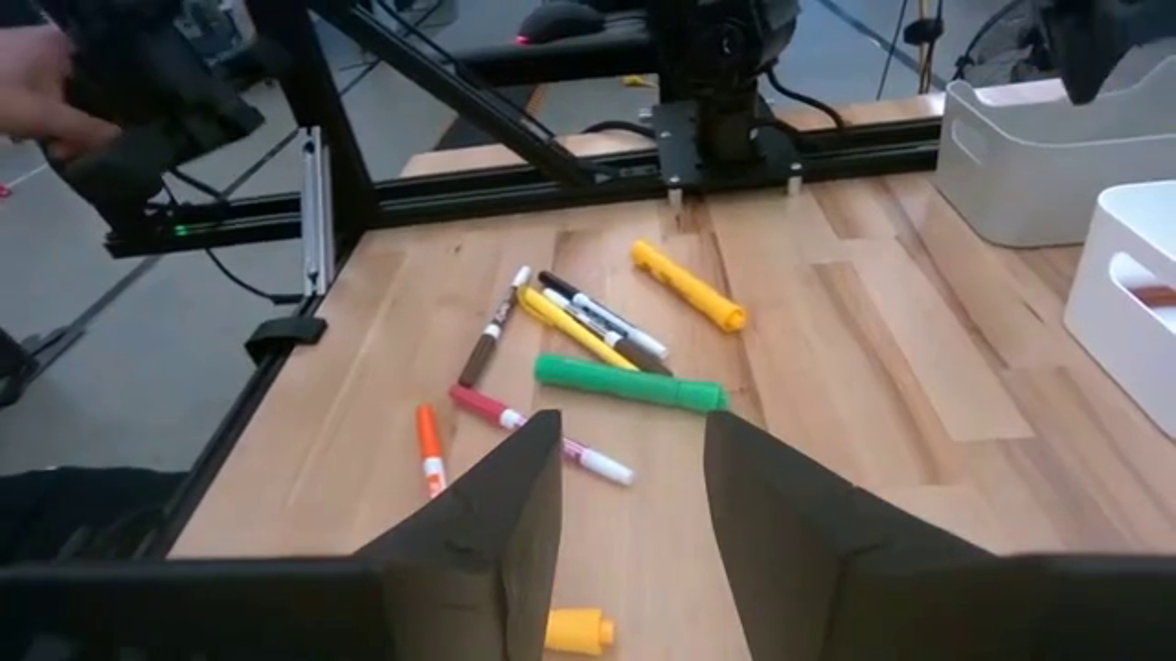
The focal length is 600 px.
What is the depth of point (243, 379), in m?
0.438
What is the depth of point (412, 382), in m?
0.405
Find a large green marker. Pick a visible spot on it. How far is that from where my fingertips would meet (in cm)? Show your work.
Where the fingertips would meet: pixel (641, 435), depth ≈ 10.9 cm
Large green marker: pixel (629, 384), depth ≈ 36.0 cm
Forward = object depth − fingertip depth = 36.0 − 10.9 = 25.1 cm
Right of the fingertips ≈ 1.7 cm
Down from the fingertips ≈ 1.2 cm
Straight-line distance = √(forward² + right² + down²) = √(25.1² + 1.7² + 1.2²) = 25.2 cm
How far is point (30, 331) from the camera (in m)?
2.194
